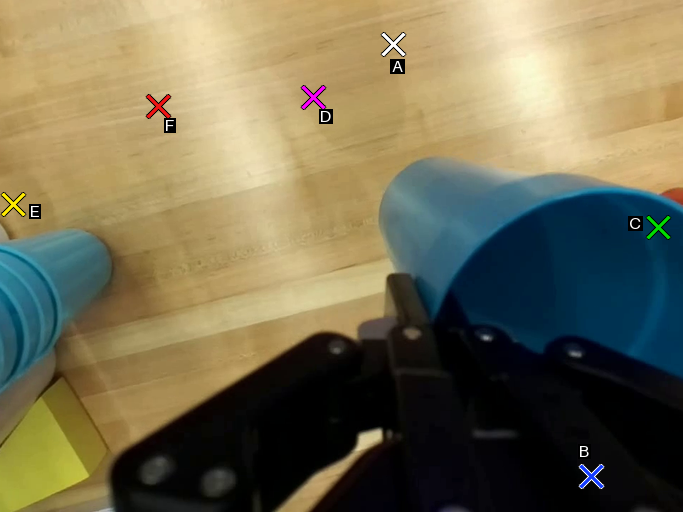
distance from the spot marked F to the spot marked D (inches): 4.5
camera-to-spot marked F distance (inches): 14.8
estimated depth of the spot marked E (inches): 15.2
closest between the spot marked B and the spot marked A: spot marked B
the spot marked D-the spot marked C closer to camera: spot marked C
